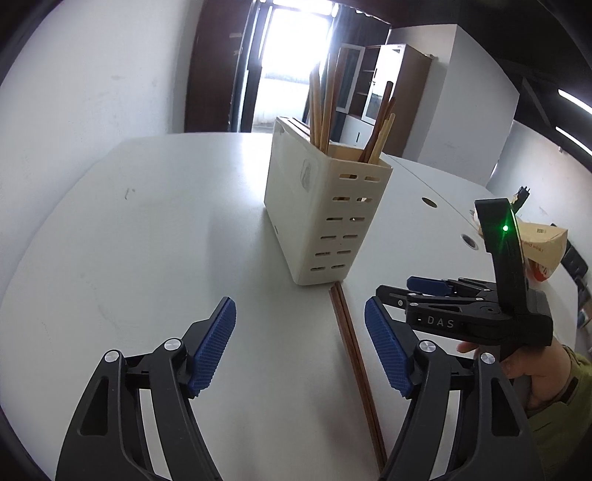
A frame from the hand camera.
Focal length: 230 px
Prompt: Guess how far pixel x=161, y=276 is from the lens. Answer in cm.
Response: 25.0 cm

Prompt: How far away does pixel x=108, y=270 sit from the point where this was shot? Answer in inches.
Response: 9.0 in

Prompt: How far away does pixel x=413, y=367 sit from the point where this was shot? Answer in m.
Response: 0.068 m

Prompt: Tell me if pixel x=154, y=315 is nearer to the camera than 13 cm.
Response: nope

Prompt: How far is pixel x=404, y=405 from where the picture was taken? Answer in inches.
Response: 7.1 in

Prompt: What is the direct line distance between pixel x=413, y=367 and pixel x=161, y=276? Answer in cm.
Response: 28.4 cm

